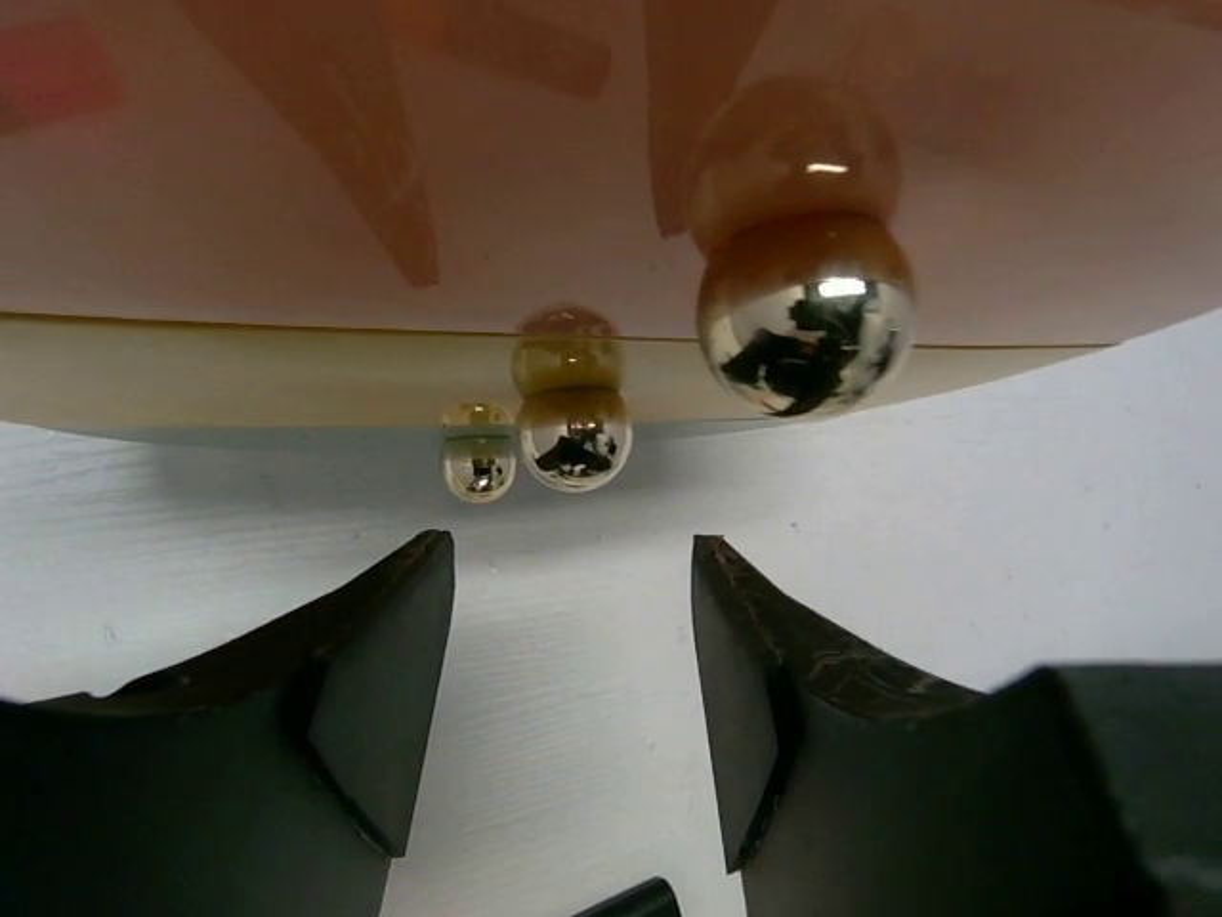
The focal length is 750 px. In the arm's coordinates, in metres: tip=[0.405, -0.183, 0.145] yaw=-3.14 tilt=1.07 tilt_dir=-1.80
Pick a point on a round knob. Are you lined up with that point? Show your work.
Round knob: pixel (808, 319)
Where the gripper would land if lowered vertically: (442, 557)
Error right in the image ~ -0.007 m (measured parallel to the ground, though from here the point appears right of the landing spot)
Error up in the image ~ 0.020 m
Image right, in the arm's axes = (cos(yaw), sin(yaw)) = (cos(-3.14), sin(-3.14)) = (-1.000, -0.002)
Image up, in the arm's axes = (-sin(yaw), cos(yaw)) = (0.002, -1.000)
Move = error right * image right + error up * image up = -0.007 * (-1.000, -0.002) + 0.020 * (0.002, -1.000) = (0.007, -0.020) m
Goal = tip + move = (0.405, -0.183) + (0.007, -0.020) = (0.412, -0.203) m
Length of the move = sqrt(0.007**2 + (-0.020)**2) = 0.021 m
Lined up (within 0.02 m)? 0.021 >= 0.02, so no
